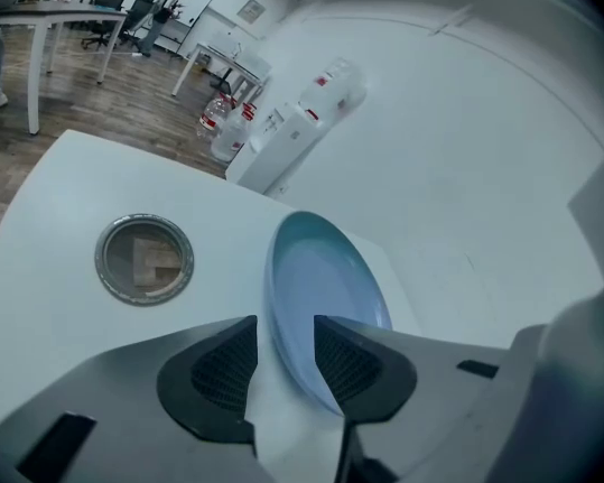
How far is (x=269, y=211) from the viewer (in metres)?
0.221

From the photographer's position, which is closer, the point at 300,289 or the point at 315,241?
the point at 300,289

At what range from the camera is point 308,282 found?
7.99 inches

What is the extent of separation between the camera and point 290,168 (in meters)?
1.260

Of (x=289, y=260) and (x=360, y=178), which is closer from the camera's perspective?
(x=289, y=260)

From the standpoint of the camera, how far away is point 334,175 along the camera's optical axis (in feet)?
3.304

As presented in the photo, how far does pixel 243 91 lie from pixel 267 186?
236.2 cm

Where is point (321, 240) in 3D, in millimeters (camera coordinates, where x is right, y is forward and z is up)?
(29, 258, 2)

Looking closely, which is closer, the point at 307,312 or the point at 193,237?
the point at 193,237

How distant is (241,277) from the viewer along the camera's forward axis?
5.44 inches

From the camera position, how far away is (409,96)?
0.723m

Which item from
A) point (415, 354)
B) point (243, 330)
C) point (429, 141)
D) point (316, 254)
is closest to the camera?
point (415, 354)

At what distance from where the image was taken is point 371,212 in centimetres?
84.0

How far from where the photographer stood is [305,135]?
1.059 meters

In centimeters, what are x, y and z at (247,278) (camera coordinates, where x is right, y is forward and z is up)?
(-4.8, 14.2, -3.3)

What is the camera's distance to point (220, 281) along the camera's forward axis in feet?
0.397

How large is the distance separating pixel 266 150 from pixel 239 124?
1.767ft

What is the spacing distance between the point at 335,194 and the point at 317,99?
0.660 metres

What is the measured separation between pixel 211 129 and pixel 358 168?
56.03 inches

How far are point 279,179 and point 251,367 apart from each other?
1.374m

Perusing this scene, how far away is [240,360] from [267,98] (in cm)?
253.0

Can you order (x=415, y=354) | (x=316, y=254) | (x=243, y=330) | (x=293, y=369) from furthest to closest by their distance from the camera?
1. (x=316, y=254)
2. (x=293, y=369)
3. (x=243, y=330)
4. (x=415, y=354)

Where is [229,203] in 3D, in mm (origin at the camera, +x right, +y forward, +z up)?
(-78, 170, 41)
